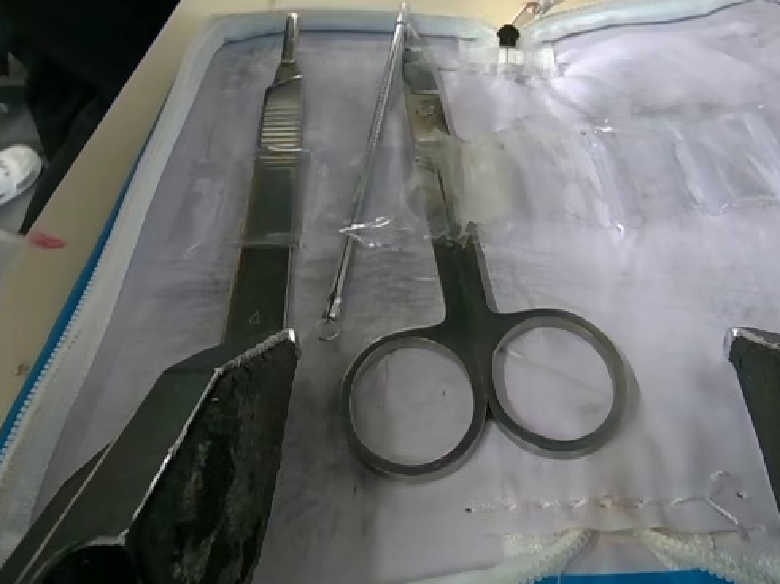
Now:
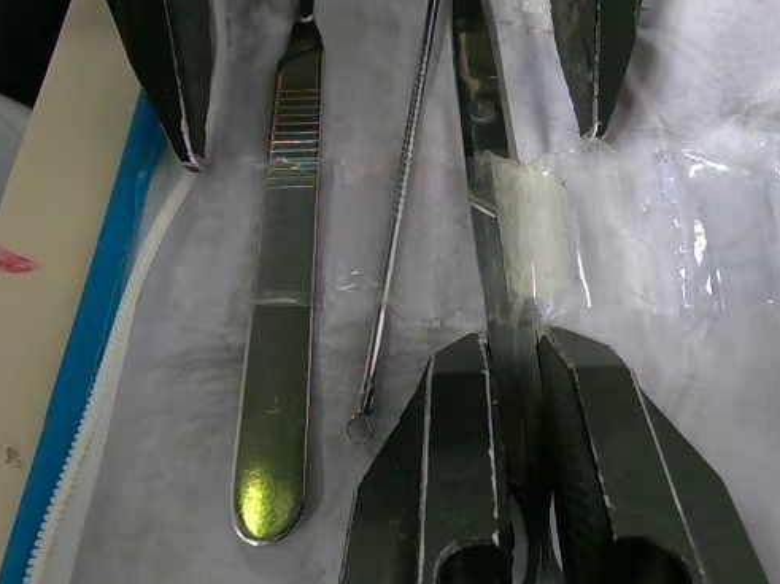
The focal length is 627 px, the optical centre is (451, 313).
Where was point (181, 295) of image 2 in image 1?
[177, 245]
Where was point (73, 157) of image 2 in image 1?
[95, 167]
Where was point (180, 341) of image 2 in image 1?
[173, 276]
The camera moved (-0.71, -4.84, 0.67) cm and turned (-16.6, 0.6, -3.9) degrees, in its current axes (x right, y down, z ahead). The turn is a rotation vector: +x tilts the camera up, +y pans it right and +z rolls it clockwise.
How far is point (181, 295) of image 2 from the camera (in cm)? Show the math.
Match in image 1: (177, 245)
Lens distortion: small
Without the rotation = (177, 245) rotated by (16.6, -0.6, 3.9) degrees = (158, 28)
Disparity in y = 28 − 295 = -267 px
Pixels from centre = 28 − 313 = -285 px
Depth = (focal length × move down − pixels from centre × move ahead) ÷ disparity = (627 × (-4.84) − (-285) × 0.67) ÷ (-267) = (-3034.68 − (-190.95)) ÷ (-267) = -2843.73 ÷ (-267) = 10.7 cm
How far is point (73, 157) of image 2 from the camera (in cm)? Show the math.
Match in image 1: (95, 167)
Lens distortion: small
Without the rotation = (95, 167) rotated by (16.6, -0.6, 3.9) degrees = (59, -76)
Disparity in y = -76 − 157 = -233 px
Pixels from centre = -76 − 313 = -389 px
Depth = (focal length × move down − pixels from centre × move ahead) ÷ disparity = (627 × (-4.84) − (-389) × 0.67) ÷ (-233) = (-3034.68 − (-260.63)) ÷ (-233) = -2774.05 ÷ (-233) = 11.9 cm
